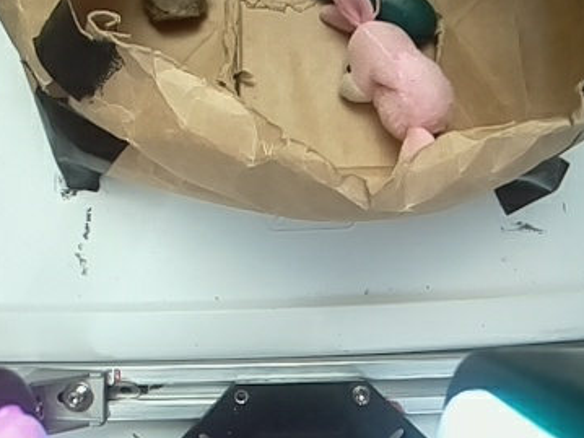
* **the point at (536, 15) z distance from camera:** 301 millimetres
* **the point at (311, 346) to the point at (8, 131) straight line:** 204 millimetres
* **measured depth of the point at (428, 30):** 289 millimetres
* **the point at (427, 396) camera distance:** 293 millimetres
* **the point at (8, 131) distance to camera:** 282 millimetres
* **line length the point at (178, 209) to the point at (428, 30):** 164 millimetres
